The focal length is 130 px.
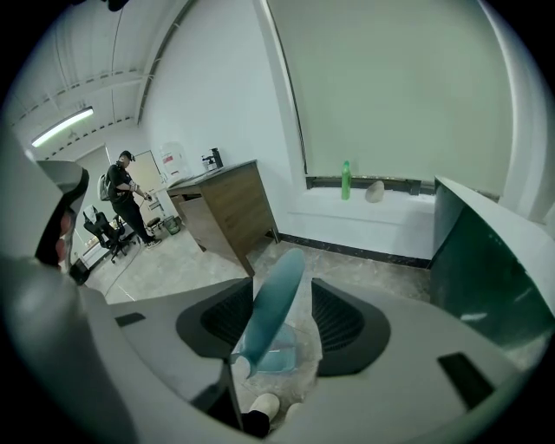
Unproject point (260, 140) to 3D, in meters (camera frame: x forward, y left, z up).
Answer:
(0.830, 0.119, 0.540)

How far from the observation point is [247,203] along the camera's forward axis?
0.92m

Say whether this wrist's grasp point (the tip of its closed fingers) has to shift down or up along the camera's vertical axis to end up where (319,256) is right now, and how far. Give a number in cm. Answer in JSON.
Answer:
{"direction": "down", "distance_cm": 26.0}

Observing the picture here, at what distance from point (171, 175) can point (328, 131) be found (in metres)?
2.04

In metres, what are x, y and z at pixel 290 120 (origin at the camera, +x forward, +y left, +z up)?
(0.757, -0.084, 0.662)

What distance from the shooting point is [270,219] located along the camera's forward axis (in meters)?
1.15

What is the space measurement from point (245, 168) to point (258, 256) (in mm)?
766

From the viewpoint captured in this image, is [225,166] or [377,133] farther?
[225,166]

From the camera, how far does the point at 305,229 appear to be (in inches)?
41.07

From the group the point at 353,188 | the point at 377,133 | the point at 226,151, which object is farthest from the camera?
the point at 226,151

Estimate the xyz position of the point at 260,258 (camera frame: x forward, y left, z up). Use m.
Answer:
(1.139, 0.154, -0.369)

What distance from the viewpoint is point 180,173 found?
1.59m

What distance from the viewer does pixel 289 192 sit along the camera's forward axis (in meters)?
0.94

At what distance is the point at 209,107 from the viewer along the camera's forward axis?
2.873ft

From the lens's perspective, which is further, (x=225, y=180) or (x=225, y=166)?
(x=225, y=166)

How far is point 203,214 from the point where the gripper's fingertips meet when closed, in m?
0.81

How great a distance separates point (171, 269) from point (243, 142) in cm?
159.4

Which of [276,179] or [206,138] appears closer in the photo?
[276,179]

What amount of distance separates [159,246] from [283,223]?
224.3 cm

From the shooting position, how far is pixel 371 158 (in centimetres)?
68.6

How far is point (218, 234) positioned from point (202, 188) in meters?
0.32

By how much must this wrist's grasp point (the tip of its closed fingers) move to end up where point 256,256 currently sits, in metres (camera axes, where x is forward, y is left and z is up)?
(1.074, 0.193, -0.305)

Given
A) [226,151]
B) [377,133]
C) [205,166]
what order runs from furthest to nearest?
[205,166] → [226,151] → [377,133]

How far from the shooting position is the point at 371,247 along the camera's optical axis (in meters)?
0.79

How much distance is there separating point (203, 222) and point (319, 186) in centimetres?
95.3

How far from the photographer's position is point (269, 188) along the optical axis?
1.02 m

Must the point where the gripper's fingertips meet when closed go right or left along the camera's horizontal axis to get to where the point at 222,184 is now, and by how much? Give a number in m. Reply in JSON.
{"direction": "left", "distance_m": 0.326}
